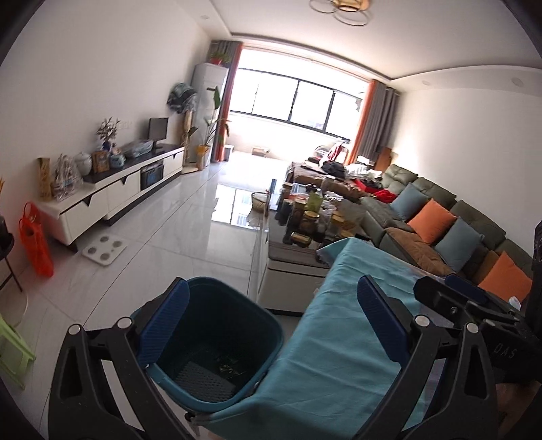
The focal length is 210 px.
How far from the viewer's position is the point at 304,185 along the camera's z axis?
1929mm

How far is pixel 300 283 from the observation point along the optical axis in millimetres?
950

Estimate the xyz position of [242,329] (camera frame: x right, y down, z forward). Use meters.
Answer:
(-0.055, 0.201, 0.337)

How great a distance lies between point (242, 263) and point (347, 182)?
1962 mm

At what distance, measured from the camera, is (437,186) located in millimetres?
1878

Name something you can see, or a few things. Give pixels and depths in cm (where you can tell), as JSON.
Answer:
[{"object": "low coffee table", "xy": [293, 283], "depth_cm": 94.9}, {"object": "teal cloth", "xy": [339, 338], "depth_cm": 23.7}, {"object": "long sofa", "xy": [478, 221]}, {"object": "orange bag", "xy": [36, 240]}, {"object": "white TV cabinet", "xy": [112, 193], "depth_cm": 132.1}, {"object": "floor scale", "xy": [105, 250], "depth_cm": 111.0}]

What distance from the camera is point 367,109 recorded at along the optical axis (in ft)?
10.684

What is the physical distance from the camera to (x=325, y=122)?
4.808 meters

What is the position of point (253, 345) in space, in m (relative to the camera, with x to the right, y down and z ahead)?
(-0.036, 0.232, 0.330)

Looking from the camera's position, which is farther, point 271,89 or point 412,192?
point 271,89

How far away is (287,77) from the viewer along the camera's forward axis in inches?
168.74

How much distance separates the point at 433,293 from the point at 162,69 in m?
3.011

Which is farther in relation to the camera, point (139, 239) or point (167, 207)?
point (167, 207)

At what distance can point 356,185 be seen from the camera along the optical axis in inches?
107.45

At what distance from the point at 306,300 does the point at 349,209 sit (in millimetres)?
586

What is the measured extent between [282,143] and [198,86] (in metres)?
2.740

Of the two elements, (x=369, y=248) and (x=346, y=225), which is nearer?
(x=369, y=248)

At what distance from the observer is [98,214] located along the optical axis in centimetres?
118.1
